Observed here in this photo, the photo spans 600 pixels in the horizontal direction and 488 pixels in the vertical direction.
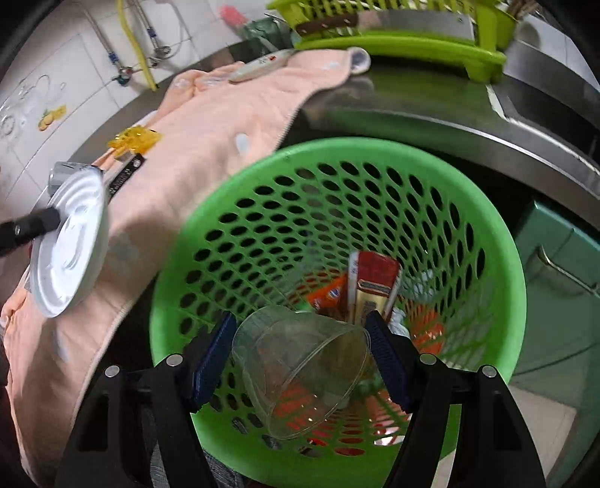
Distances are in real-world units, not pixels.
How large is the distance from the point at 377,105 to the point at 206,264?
0.230 m

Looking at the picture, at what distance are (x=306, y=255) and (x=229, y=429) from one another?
241 mm

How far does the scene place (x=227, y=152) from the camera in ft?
0.754

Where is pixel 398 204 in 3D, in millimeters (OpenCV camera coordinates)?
(101, -52, 215)

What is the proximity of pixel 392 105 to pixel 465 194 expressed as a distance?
11.4 cm

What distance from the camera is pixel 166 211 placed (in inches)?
7.80

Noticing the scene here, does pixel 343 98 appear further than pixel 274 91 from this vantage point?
No

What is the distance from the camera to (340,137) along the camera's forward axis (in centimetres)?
22.5

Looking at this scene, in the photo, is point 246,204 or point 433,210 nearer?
point 433,210

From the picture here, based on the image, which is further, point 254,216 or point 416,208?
point 254,216

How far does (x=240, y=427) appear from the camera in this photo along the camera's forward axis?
0.113 metres

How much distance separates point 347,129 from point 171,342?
25.2 cm

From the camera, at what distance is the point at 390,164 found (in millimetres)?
191

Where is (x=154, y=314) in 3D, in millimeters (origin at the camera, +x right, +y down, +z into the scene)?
(-111, 45, 148)

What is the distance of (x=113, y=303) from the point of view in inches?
6.44

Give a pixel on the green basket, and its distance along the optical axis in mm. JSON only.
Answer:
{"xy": [488, 210], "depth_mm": 119}

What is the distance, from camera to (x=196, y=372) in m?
0.069

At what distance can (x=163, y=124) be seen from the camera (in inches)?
16.46
